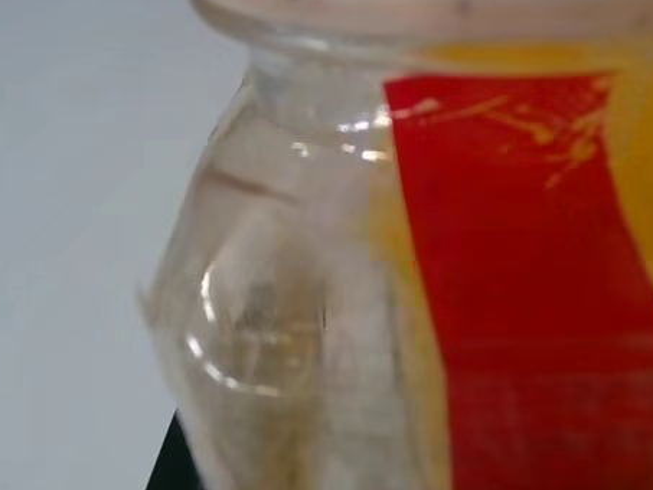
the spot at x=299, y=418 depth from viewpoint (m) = 0.097
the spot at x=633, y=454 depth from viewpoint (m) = 0.105
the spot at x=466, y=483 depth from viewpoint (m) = 0.092
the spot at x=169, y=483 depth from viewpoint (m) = 0.066
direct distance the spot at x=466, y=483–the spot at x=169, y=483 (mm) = 50
